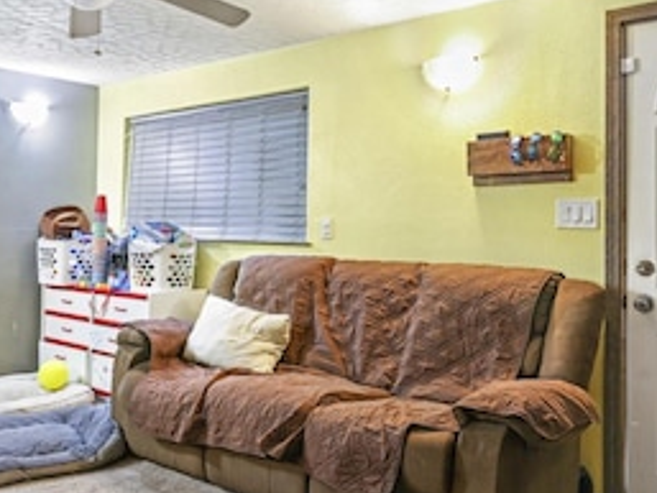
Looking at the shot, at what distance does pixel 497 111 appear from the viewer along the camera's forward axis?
10.7 feet

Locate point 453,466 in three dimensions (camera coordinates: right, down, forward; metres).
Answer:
(0.39, 0.69, 2.23)

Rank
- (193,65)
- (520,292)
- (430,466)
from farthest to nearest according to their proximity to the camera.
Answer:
(193,65)
(520,292)
(430,466)

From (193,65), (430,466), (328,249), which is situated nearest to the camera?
(430,466)

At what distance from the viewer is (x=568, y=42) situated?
3.07 metres

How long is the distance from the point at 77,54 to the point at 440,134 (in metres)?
2.46

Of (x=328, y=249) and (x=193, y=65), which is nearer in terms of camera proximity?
(x=328, y=249)

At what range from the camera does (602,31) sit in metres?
2.98

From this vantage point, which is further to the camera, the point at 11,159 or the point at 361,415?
the point at 11,159

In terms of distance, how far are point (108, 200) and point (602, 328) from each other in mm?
3791

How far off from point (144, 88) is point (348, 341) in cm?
279

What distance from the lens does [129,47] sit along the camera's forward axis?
13.7ft

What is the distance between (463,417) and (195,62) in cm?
320

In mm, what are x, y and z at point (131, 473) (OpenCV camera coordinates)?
(-896, 1026, 3129)

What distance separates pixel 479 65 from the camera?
332 centimetres

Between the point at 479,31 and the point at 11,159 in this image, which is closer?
the point at 479,31

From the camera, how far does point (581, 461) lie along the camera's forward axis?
9.75 feet

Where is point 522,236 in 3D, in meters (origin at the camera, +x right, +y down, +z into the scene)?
(0.87, -0.05, 3.19)

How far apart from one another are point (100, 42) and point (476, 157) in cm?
237

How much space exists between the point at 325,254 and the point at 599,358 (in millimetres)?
1566

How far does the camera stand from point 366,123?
3.76m

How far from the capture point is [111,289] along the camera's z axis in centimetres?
438

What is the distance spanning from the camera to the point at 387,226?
367cm
